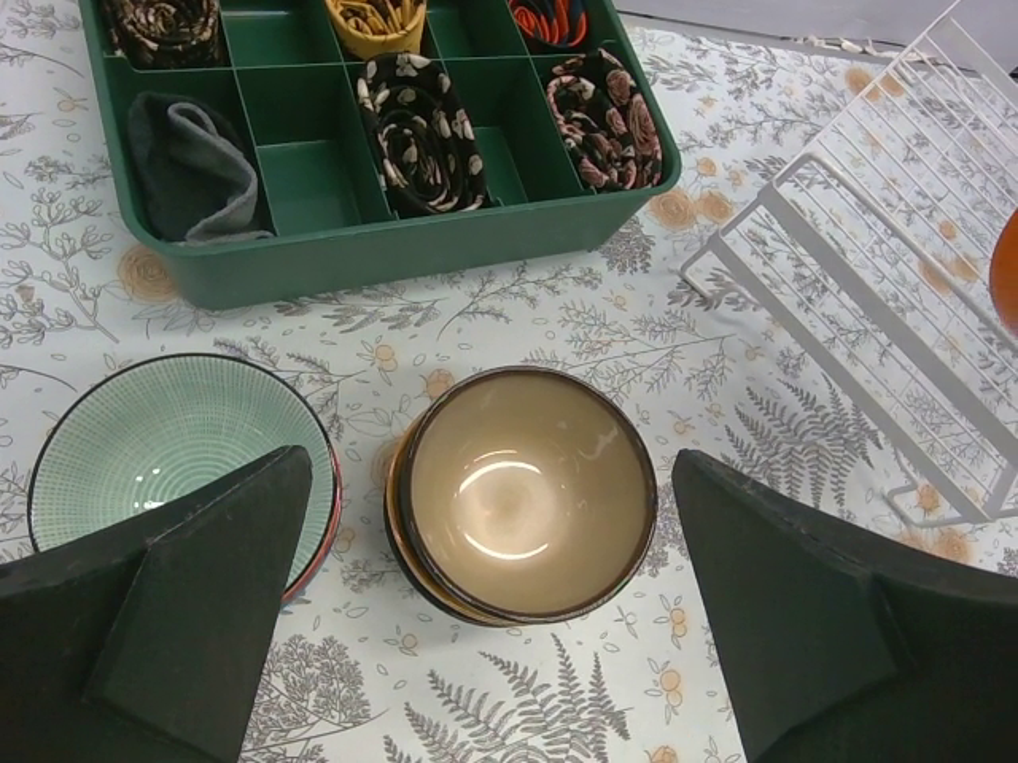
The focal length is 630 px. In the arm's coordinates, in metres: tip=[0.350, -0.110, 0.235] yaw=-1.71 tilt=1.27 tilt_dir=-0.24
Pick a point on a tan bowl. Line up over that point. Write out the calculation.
Tan bowl: pixel (528, 493)
Spot straight below the gripper: (405, 533)
Offset right in the image ≈ 0.067 m
Offset up in the image ≈ 0.028 m
Image right, in the arm's axes = (cos(yaw), sin(yaw)) = (cos(-1.71), sin(-1.71)) = (-0.139, -0.990)
Image up, in the arm's axes = (-sin(yaw), cos(yaw)) = (0.990, -0.139)
Move = offset right × image right + offset up × image up = 0.067 × (-0.139, -0.990) + 0.028 × (0.990, -0.139) = (0.018, -0.070) m
Target = tip + move = (0.350, -0.110) + (0.018, -0.070) = (0.368, -0.180) m
Distance to move = √(0.018² + (-0.070)²) = 0.072 m
Already lined up (within 0.02 m)? 0.072 ≥ 0.02, so no
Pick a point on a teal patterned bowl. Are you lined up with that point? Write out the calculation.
Teal patterned bowl: pixel (170, 422)
Spot straight below the gripper: (405, 533)
Offset right in the image ≈ -0.103 m
Offset up in the image ≈ 0.047 m
Image right, in the arm's axes = (cos(yaw), sin(yaw)) = (cos(-1.71), sin(-1.71)) = (-0.139, -0.990)
Image up, in the arm's axes = (-sin(yaw), cos(yaw)) = (0.990, -0.139)
Move = offset right × image right + offset up × image up = -0.103 × (-0.139, -0.990) + 0.047 × (0.990, -0.139) = (0.061, 0.095) m
Target = tip + move = (0.350, -0.110) + (0.061, 0.095) = (0.411, -0.015) m
Distance to move = √(0.061² + 0.095²) = 0.113 m
Lined up (within 0.02 m)? 0.113 ≥ 0.02, so no
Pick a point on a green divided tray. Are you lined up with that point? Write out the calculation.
Green divided tray: pixel (283, 91)
Spot straight below the gripper: (405, 533)
Offset right in the image ≈ -0.079 m
Offset up in the image ≈ 0.249 m
Image right, in the arm's axes = (cos(yaw), sin(yaw)) = (cos(-1.71), sin(-1.71)) = (-0.139, -0.990)
Image up, in the arm's axes = (-sin(yaw), cos(yaw)) = (0.990, -0.139)
Move = offset right × image right + offset up × image up = -0.079 × (-0.139, -0.990) + 0.249 × (0.990, -0.139) = (0.257, 0.044) m
Target = tip + move = (0.350, -0.110) + (0.257, 0.044) = (0.607, -0.066) m
Distance to move = √(0.257² + 0.044²) = 0.261 m
Lined up (within 0.02 m)? 0.261 ≥ 0.02, so no
